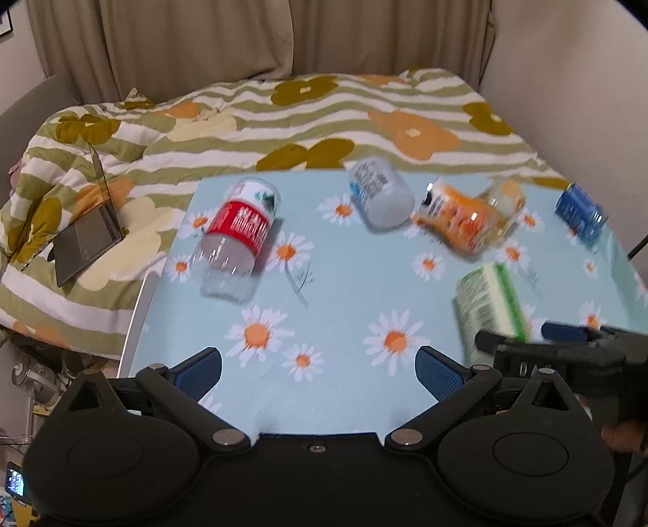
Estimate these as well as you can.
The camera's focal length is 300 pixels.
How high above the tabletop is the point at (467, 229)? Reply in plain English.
Measured up from the tabletop, the point at (467, 229) is at 4.4 centimetres.
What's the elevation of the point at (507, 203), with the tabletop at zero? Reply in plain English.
Measured up from the tabletop, the point at (507, 203) is at 5.5 centimetres.
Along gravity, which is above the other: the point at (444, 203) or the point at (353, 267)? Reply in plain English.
Of the point at (444, 203) and the point at (353, 267), the point at (444, 203) is higher.
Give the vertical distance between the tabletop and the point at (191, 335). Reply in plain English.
Measured up from the tabletop, the point at (191, 335) is at 0.0 centimetres.
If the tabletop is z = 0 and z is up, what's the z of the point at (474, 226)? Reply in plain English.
The point at (474, 226) is 5.0 centimetres above the tabletop.
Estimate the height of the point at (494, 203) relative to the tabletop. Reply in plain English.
The point at (494, 203) is 5.6 centimetres above the tabletop.
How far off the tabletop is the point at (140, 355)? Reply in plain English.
Measured up from the tabletop, the point at (140, 355) is at 2.2 centimetres.
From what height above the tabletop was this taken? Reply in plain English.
The lens's height over the tabletop is 26.6 centimetres.
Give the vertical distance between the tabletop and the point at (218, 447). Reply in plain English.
Measured up from the tabletop, the point at (218, 447) is at 20.0 centimetres.
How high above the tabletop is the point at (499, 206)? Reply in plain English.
Relative to the tabletop, the height of the point at (499, 206) is 5.5 centimetres.
